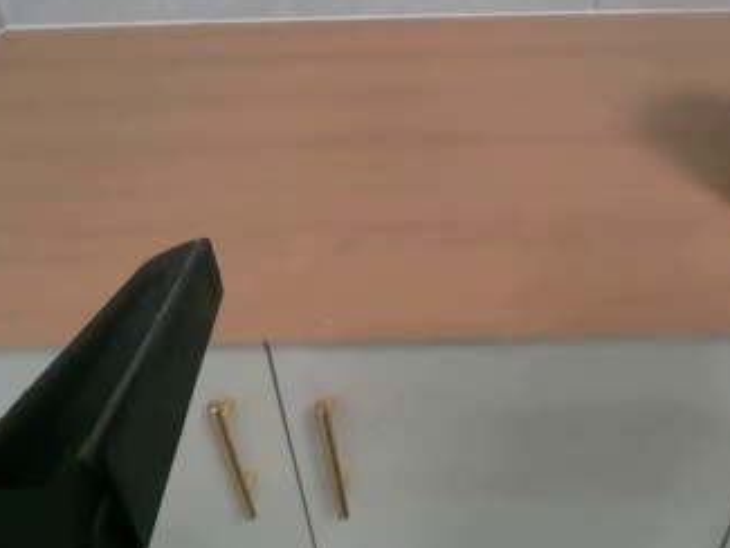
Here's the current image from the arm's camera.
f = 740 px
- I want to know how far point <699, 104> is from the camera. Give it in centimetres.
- 72.3 cm
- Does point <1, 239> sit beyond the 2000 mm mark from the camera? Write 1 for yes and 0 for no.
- 0
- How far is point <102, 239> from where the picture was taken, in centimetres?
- 60.5 cm
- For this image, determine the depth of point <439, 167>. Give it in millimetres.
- 658 mm
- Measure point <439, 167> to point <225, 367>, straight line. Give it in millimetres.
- 259 mm
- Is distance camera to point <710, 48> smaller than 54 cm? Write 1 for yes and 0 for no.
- 0
